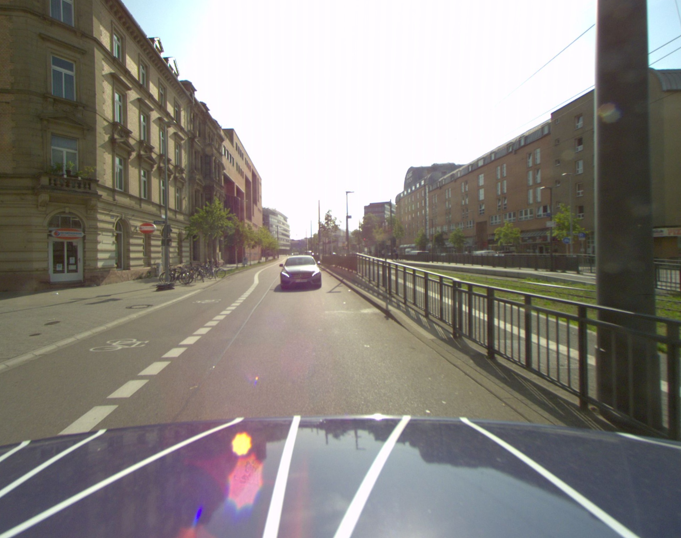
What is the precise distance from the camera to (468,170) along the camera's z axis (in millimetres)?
70036

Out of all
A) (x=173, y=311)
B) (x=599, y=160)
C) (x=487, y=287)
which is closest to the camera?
(x=599, y=160)

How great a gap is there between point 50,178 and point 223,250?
2772cm

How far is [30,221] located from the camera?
12.7 meters

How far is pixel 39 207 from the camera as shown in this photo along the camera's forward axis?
12.8 metres

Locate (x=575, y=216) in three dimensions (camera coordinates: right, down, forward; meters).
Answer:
(22.75, -5.28, 35.39)

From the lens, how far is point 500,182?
5981cm

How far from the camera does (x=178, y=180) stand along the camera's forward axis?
25115mm

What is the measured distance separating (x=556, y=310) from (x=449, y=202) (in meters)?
73.4

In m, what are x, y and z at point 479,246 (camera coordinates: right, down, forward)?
(26.61, -4.65, 68.04)

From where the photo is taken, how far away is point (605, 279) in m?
2.98

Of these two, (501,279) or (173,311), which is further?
(501,279)

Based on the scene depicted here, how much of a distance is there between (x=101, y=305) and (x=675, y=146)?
154ft

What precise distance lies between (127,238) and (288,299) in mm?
12931

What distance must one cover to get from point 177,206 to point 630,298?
2837cm

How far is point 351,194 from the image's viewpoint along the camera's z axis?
19105 mm

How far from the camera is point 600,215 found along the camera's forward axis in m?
3.03

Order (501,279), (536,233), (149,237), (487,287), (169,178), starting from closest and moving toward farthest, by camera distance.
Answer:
(487,287) → (501,279) → (149,237) → (169,178) → (536,233)

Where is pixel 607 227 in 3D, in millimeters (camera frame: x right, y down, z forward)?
(2161, -351, 3000)

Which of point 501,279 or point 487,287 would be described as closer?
point 487,287

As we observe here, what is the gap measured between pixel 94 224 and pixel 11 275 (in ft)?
13.2

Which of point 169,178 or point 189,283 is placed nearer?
point 189,283

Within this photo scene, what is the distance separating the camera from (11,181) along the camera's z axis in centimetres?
1250
